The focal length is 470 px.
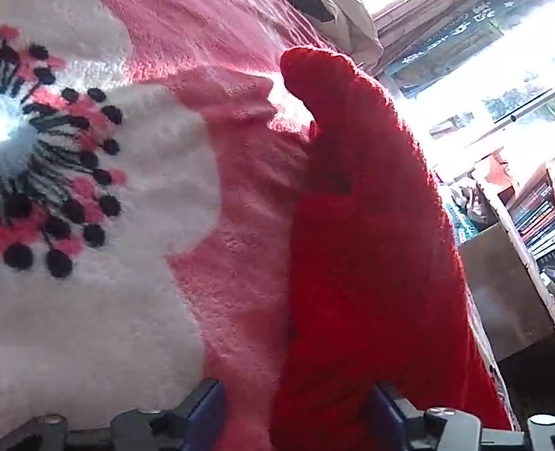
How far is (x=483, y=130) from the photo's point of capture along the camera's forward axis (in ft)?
5.613

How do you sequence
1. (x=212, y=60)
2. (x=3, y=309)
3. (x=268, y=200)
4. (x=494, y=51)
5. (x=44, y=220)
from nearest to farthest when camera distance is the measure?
(x=3, y=309) < (x=44, y=220) < (x=268, y=200) < (x=212, y=60) < (x=494, y=51)

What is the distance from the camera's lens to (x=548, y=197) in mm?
1591

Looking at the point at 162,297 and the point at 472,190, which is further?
the point at 472,190

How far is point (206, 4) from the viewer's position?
0.361 meters

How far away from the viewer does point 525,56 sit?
179.8 cm

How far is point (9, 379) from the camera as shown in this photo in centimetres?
9.6

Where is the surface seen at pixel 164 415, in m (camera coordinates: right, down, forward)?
(-0.027, 0.043, 0.100)

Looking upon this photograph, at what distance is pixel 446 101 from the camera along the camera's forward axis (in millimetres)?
1955

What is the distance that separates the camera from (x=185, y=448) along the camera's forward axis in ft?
0.305

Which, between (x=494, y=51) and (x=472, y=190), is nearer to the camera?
(x=472, y=190)

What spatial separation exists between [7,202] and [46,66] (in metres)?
0.073

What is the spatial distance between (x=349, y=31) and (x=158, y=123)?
962 mm

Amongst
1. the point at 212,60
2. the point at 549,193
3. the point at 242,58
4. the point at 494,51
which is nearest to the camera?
the point at 212,60

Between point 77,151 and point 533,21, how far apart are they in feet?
7.478

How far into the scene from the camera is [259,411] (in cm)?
15.9

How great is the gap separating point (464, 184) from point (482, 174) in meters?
0.098

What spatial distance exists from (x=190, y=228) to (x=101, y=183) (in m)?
0.044

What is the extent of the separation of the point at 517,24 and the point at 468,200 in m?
0.977

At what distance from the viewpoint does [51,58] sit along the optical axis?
17.1cm

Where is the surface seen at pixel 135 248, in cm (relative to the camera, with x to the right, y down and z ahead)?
(-5.0, 0.7, 15.8)

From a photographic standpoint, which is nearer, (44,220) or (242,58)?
(44,220)

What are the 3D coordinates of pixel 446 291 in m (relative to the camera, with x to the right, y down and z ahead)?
(0.066, 0.025, 0.174)
